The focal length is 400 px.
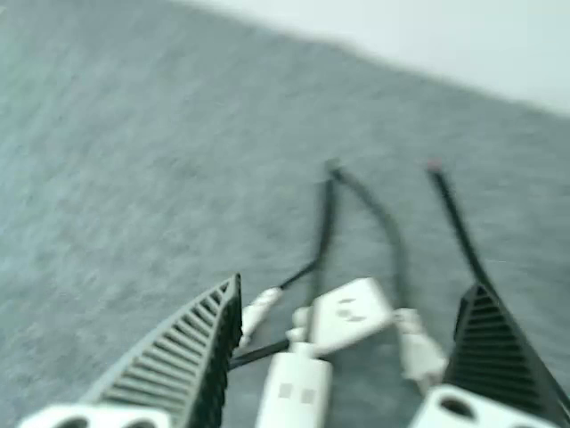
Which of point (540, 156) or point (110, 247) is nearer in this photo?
point (110, 247)

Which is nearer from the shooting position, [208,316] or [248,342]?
[208,316]

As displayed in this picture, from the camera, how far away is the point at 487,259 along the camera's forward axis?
0.289m

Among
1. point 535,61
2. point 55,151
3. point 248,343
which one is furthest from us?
point 535,61

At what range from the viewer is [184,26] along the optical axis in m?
0.382

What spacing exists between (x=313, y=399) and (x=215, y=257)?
4.15 inches

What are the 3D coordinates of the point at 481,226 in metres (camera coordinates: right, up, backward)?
(0.148, -0.008, -0.304)

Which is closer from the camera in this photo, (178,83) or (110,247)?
(110,247)

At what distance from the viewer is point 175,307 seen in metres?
0.241

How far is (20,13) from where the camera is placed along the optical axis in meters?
0.359

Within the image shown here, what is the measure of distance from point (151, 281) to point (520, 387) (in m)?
0.212

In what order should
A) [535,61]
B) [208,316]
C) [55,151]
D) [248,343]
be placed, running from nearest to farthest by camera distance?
[208,316] → [248,343] → [55,151] → [535,61]

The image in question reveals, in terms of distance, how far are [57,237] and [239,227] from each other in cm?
11.4

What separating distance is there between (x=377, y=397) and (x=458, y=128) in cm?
24.3

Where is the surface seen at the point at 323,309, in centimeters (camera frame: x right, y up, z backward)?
(2.2, -5.4, -23.1)

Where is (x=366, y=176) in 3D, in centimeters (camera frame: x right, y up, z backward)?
(6.4, 3.1, -31.7)

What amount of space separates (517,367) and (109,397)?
81 mm

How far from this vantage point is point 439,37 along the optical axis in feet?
1.187

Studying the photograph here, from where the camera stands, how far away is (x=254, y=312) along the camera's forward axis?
0.238 meters

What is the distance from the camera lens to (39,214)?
26.3 centimetres

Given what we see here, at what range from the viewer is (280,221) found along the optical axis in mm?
284

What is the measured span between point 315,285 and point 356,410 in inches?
2.96

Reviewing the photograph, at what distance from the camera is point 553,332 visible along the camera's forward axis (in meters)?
0.264
